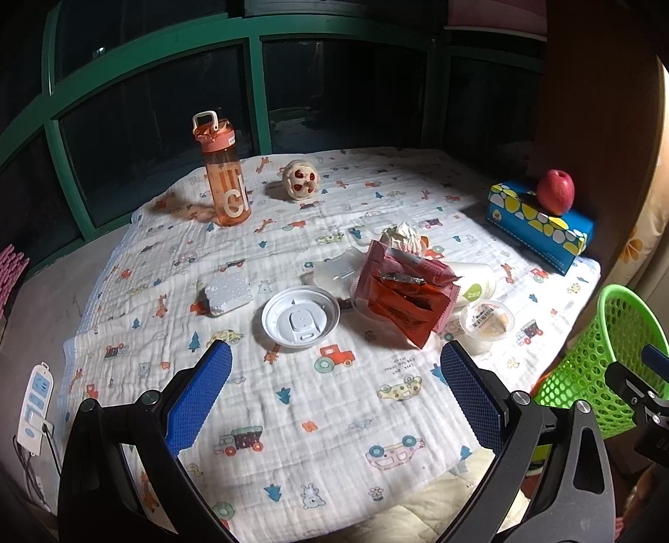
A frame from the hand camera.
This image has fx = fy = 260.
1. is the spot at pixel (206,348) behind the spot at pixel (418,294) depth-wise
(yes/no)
yes
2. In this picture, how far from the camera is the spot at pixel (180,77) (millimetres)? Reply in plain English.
From where the picture was taken, the spot at pixel (180,77) is about 425 mm away.
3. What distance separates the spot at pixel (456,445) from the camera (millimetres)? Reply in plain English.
The camera depth at the spot at pixel (456,445) is 189 mm.
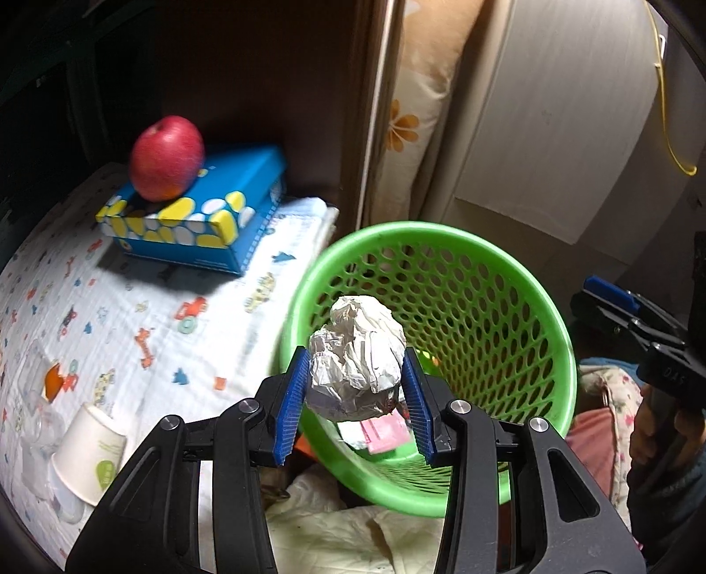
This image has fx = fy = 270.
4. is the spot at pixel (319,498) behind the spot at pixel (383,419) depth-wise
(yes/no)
yes
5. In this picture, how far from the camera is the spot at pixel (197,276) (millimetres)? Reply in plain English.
From where the picture was taken, the spot at pixel (197,276) is about 274 mm away.
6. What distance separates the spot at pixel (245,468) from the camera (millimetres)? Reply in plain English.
The camera depth at the spot at pixel (245,468) is 50 mm.
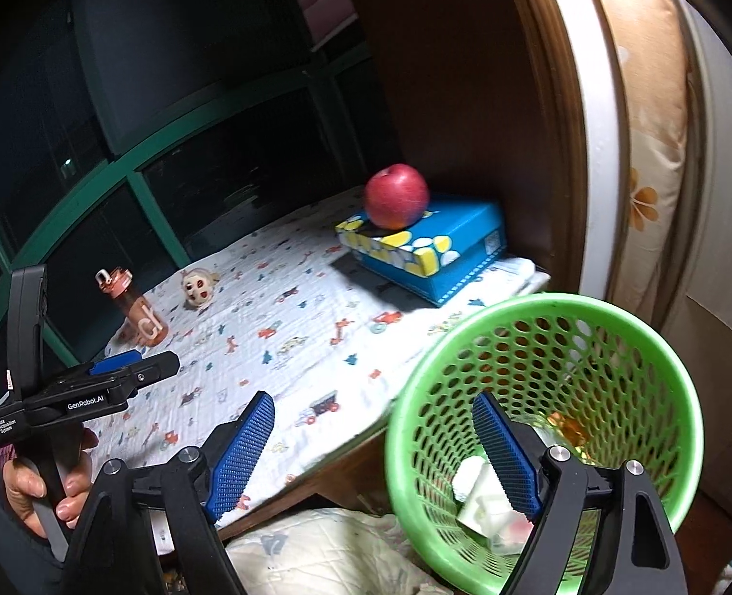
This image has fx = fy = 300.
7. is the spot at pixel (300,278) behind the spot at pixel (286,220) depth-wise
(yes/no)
no
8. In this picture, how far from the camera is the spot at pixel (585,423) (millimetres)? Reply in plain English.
From where the picture was taken, the spot at pixel (585,423) is about 275 mm away.
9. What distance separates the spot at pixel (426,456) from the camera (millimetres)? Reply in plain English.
The camera depth at the spot at pixel (426,456) is 230 mm.
